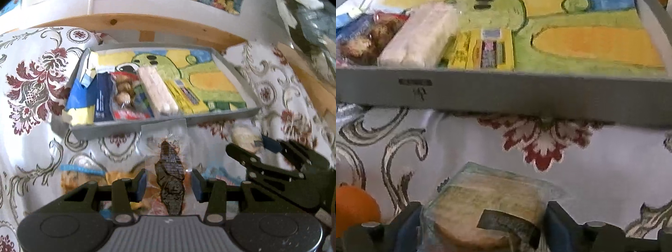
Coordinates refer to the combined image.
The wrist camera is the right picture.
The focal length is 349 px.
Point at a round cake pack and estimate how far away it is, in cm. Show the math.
Position in the image: (486, 219)
Opposite edges: (427, 204), (540, 234)
Span in the image = sqrt((540 - 427)**2 + (234 - 204)**2) = 117 px
Actual span ~ 4.6 cm
Depth = focal length * actual span / span in the image = 349 * 4.6 / 117 = 13.7 cm
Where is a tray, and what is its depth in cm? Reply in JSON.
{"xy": [480, 94], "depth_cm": 21.6}
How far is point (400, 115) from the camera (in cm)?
23.6
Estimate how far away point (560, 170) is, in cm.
19.5
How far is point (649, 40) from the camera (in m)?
0.293
